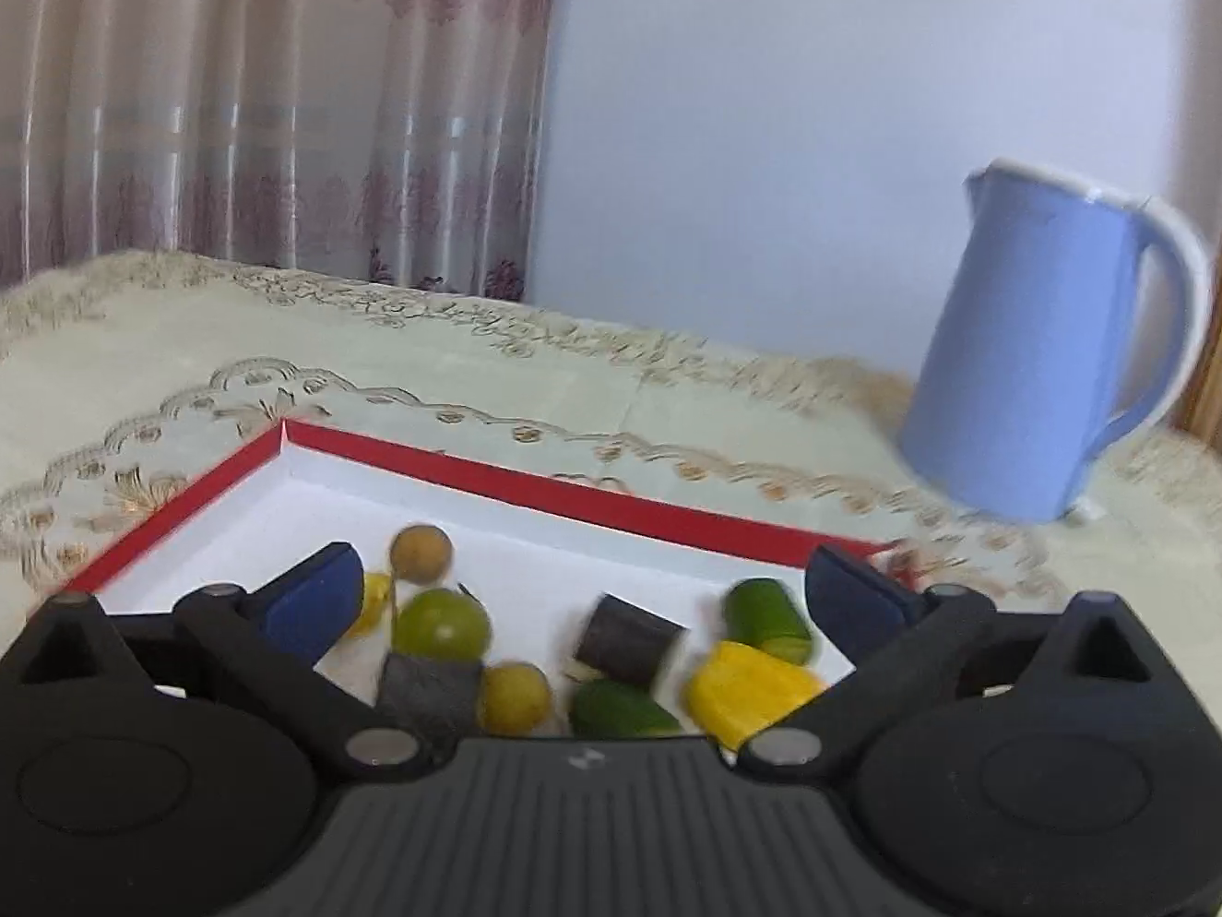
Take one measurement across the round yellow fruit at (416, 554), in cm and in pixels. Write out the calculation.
True size: about 2.7 cm
Edge pixels: (389, 554), (452, 554)
Size in pixels = 452 - 389 = 63 px
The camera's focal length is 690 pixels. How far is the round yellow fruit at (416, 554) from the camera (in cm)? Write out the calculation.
Distance = focal length * true size / size in pixels = 690 * 2.7 / 63 = 29.6 cm
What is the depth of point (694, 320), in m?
1.29
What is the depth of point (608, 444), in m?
0.44
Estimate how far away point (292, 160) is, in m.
0.98
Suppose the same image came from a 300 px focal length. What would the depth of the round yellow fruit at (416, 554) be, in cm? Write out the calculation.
Distance = focal length * true size / size in pixels = 300 * 2.7 / 63 = 12.9 cm
